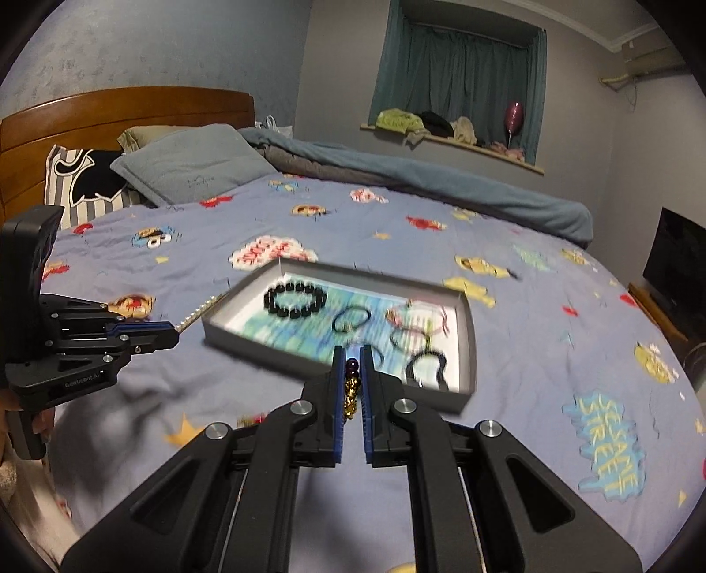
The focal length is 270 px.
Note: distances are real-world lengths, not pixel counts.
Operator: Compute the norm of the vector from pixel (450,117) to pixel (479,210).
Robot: Approximately 187.8 cm
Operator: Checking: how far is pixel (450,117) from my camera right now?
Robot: Approximately 220.1 cm
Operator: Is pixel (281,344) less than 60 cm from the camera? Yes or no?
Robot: Yes
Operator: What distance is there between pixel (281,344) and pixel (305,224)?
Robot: Approximately 42.3 cm
